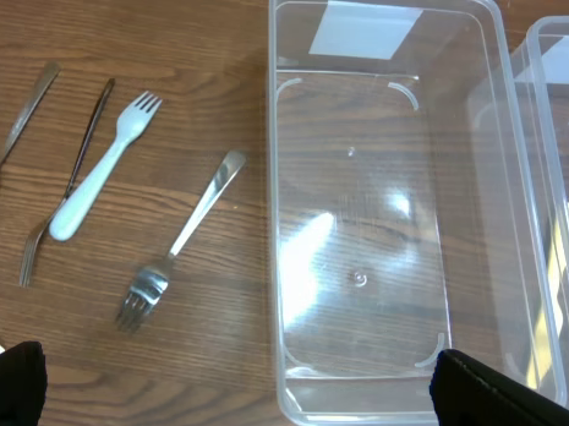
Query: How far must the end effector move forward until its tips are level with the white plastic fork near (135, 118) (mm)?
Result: 297 millimeters in the pointing direction.
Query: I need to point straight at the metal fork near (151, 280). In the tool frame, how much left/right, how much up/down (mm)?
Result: The in-plane displacement from the gripper axis to the metal fork near (151, 280) amounts to 76 millimeters left and 122 millimeters down.
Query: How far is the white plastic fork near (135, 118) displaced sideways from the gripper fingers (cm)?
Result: My estimate is 9.7 centimeters left.
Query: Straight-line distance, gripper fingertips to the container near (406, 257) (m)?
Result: About 0.308 meters straight-line.
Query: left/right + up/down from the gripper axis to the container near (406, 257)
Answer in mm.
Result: To center the container near (406, 257) on the tool axis, the gripper moves 152 millimeters right and 117 millimeters down.
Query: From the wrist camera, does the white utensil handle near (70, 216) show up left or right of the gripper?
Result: The answer is left.
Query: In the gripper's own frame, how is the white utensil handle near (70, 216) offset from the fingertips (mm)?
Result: You'd move 146 millimeters left, 73 millimeters down and 236 millimeters forward.
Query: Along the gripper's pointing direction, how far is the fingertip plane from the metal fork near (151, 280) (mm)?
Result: 210 millimeters along the approach axis.
